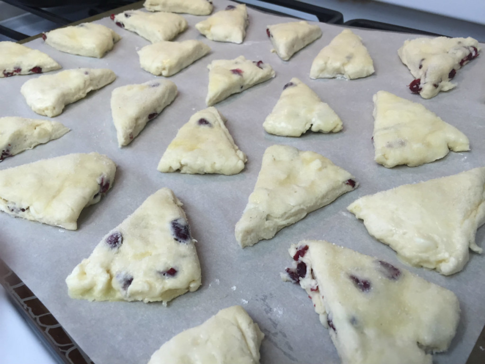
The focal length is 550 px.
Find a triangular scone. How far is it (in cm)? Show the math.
Pixel: (141, 257)
Edges: (72, 297), (189, 228)
Apparent size = sqrt((189 - 72)^2 + (297 - 228)^2) = 136 px
Real size ≈ 7.3 cm
Depth = focal length * real size / apparent size = 550 * 7.3 / 136 = 29.5 cm
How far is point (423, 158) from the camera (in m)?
0.35
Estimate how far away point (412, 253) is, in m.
0.30
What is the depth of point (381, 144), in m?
0.36
